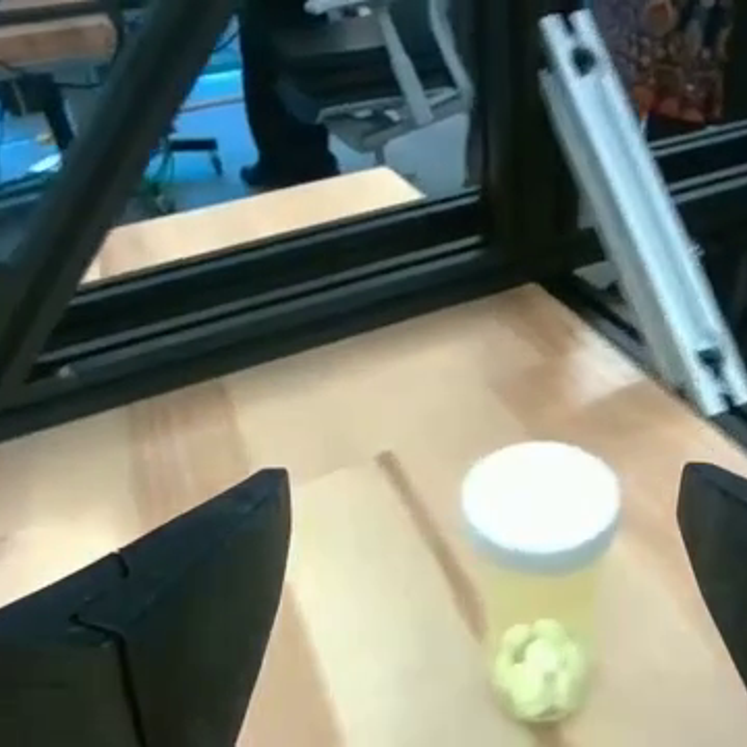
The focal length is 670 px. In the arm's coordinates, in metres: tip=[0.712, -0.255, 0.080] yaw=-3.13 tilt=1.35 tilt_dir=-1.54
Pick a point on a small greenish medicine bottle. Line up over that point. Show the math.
Small greenish medicine bottle: at (540, 571)
Where the gripper would land: (485, 520)
Gap right in the image ≈ 0.008 m
Gap up in the image ≈ -0.006 m
Image right, in the arm's axes = (cos(yaw), sin(yaw)) = (cos(-3.13), sin(-3.13)) = (-1.000, -0.012)
Image up, in the arm's axes = (-sin(yaw), cos(yaw)) = (0.012, -1.000)
Move = gap right × image right + gap up × image up = 0.008 × (-1.000, -0.012) + (-0.006) × (0.012, -1.000) = (-0.008, 0.006) m
New position = tip + move = (0.712, -0.255) + (-0.008, 0.006) = (0.704, -0.249) m
Length of the move = √((-0.008)² + 0.006²) = 0.010 m
Lined up before the move (within 0.02 m)? 0.010 < 0.02, so yes
